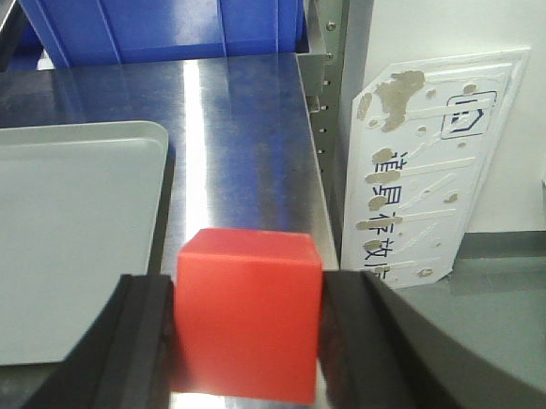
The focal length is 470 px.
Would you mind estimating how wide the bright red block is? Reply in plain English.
Somewhere near 3.1cm.
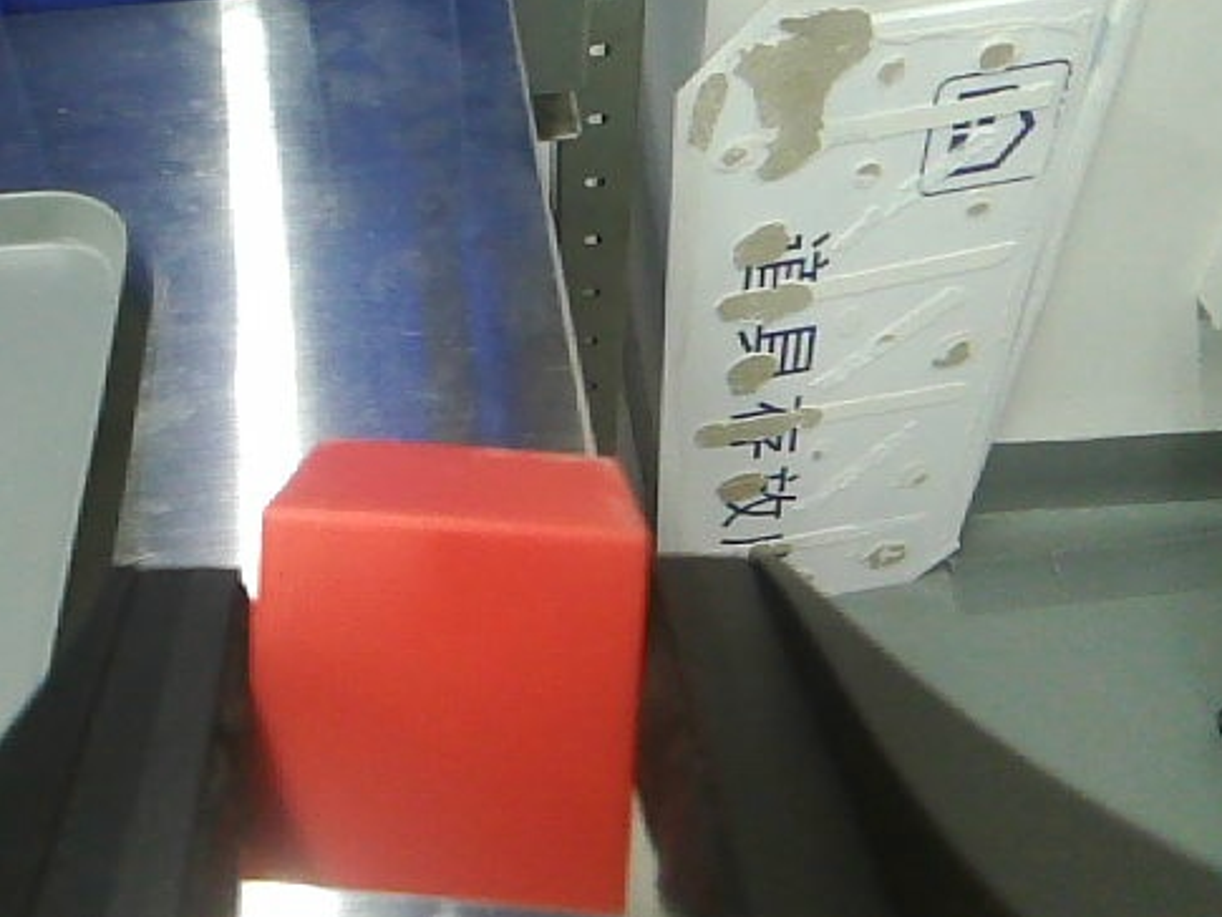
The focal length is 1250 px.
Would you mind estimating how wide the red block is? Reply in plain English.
Somewhere near 3.1cm.
